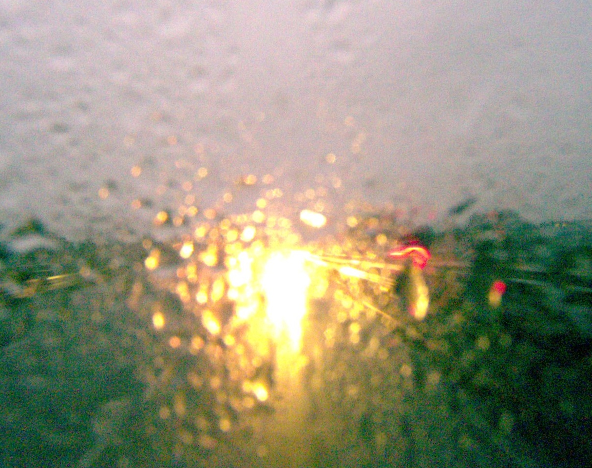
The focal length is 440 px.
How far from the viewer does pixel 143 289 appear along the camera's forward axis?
19843mm

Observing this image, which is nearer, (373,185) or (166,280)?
(373,185)

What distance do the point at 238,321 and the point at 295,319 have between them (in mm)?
1388

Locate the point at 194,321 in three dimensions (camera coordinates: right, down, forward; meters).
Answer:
(-2.46, 2.11, 10.40)

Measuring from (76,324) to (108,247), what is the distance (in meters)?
45.1

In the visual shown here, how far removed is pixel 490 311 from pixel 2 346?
28.5ft

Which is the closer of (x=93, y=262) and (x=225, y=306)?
(x=225, y=306)

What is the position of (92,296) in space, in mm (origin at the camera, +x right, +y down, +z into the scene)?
(-8524, 2591, 17937)

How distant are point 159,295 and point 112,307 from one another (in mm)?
3302

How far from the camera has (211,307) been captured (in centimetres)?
1336

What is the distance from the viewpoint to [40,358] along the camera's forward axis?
7149 mm

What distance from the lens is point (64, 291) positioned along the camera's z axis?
771 inches

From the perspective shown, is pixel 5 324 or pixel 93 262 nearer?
pixel 5 324

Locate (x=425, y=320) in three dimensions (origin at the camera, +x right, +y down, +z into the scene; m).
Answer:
(2.53, 1.71, 8.84)

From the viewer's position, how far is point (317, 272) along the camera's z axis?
28875mm

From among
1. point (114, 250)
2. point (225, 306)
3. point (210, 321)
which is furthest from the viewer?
point (114, 250)

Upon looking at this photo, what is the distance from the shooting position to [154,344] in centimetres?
796

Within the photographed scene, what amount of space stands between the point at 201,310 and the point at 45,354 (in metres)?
5.35

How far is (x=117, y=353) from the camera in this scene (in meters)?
7.34

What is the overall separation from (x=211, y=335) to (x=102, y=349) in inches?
81.9

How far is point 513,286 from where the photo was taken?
8.59m

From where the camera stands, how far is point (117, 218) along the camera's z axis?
6203 centimetres

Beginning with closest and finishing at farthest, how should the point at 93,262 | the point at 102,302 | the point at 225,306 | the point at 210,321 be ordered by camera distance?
the point at 210,321, the point at 225,306, the point at 102,302, the point at 93,262
